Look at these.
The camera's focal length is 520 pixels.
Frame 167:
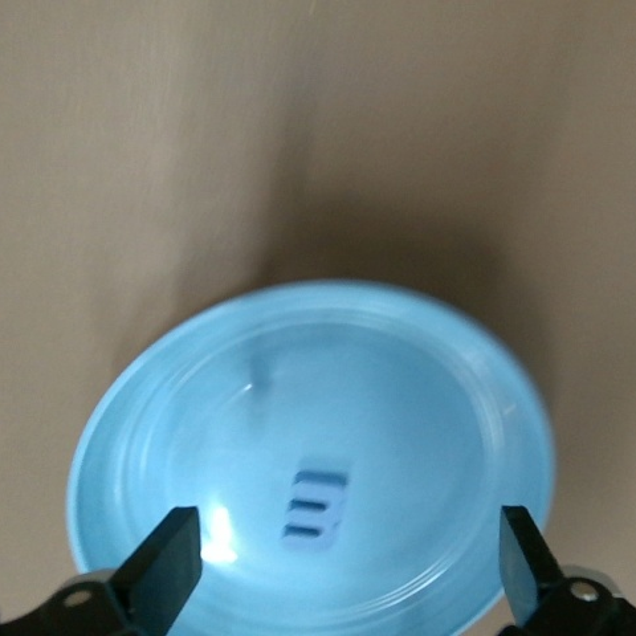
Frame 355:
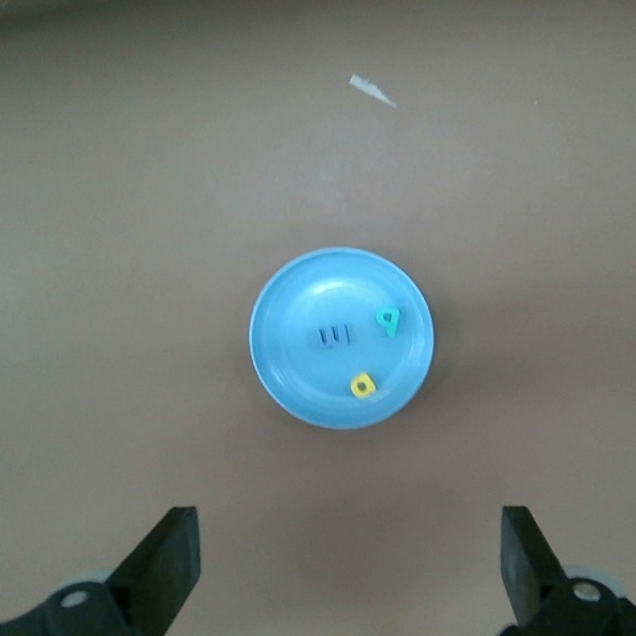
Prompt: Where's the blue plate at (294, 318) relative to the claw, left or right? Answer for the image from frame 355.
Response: left

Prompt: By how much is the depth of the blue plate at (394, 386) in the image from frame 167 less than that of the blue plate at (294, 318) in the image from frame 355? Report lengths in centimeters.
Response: 34.9 centimetres

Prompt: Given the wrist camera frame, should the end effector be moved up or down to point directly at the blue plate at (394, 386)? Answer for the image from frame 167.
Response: up

